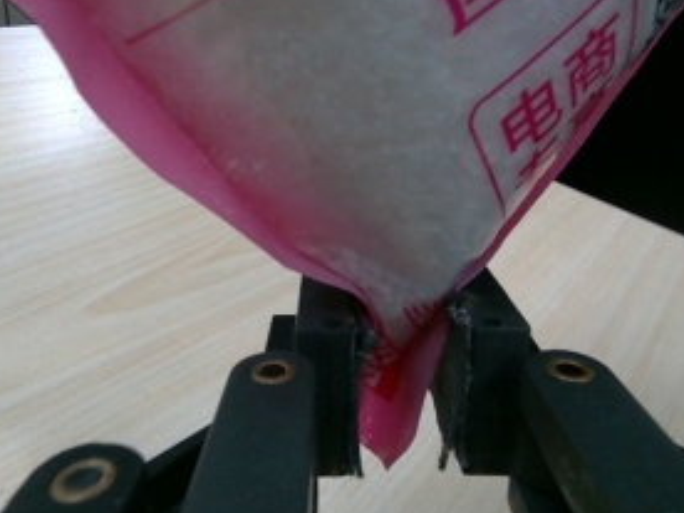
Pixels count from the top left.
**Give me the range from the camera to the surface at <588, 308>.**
Approx. 231 millimetres

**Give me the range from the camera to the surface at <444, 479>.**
Approx. 154 millimetres

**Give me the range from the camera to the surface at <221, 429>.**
Approx. 61 millimetres

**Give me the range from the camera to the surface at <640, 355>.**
Approx. 210 millimetres

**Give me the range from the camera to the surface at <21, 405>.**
Approx. 153 millimetres

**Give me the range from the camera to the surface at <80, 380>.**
Approx. 162 millimetres

